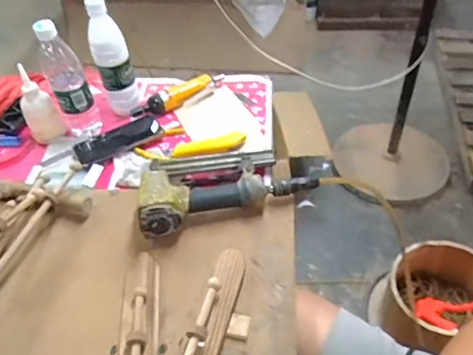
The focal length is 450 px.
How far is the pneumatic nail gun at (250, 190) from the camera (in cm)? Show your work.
Edge pixels: (137, 204), (319, 185)
Real size ~ 29.3 cm
Size in pixels = sqrt((319 - 137)**2 + (204 - 185)**2) = 183 px
Distance from the camera = focal length * real size / size in pixels = 450 * 29.3 / 183 = 72.0 cm
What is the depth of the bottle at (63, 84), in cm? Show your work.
Edge pixels: (40, 20), (93, 135)
Real size ~ 22.8 cm
Size in pixels = sqrt((93 - 40)**2 + (135 - 20)**2) = 127 px
Distance from the camera = focal length * real size / size in pixels = 450 * 22.8 / 127 = 80.8 cm
